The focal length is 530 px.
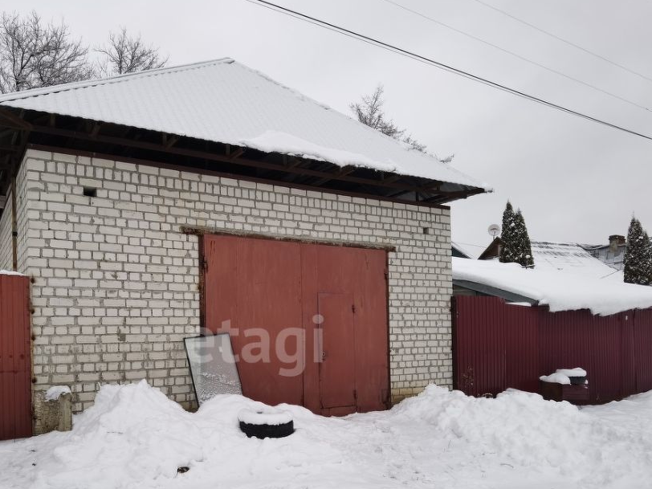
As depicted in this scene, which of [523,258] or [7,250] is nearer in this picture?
[7,250]

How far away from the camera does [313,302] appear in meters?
8.00

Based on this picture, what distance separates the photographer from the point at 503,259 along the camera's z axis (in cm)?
2498

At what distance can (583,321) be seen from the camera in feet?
38.7

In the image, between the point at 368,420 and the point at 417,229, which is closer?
the point at 368,420

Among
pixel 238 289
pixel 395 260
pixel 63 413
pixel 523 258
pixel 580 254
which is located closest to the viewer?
pixel 63 413

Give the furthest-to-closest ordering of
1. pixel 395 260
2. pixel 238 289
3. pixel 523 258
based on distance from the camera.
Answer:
pixel 523 258 → pixel 395 260 → pixel 238 289

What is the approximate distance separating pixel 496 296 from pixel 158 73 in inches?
295

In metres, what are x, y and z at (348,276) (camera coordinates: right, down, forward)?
(0.32, 0.50, 8.44)

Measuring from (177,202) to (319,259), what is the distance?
94.1 inches

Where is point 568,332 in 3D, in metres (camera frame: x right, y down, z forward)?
(4.83, 1.79, 11.54)

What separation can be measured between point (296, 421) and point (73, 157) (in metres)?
4.23

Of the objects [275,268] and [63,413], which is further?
[275,268]

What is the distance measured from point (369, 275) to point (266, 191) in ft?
7.27

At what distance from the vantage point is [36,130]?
585 centimetres

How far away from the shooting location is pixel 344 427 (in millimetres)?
6991

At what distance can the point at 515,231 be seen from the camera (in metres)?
24.9

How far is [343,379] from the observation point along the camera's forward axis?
323 inches

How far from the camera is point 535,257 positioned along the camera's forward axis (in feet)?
91.1

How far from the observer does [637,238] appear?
24906mm

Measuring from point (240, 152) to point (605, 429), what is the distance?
5.75m

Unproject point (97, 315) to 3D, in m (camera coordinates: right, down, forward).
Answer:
(-2.74, 0.86, 6.10)

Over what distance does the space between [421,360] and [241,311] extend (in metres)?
3.53
